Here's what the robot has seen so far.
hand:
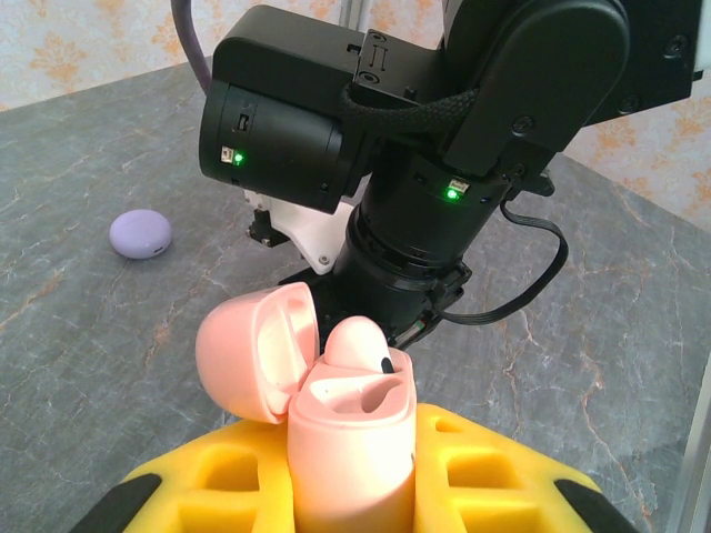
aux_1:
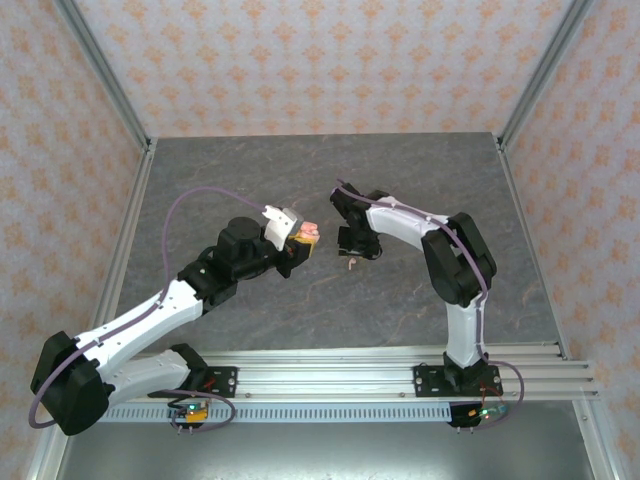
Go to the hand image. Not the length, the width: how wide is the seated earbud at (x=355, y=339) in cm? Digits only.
1.2
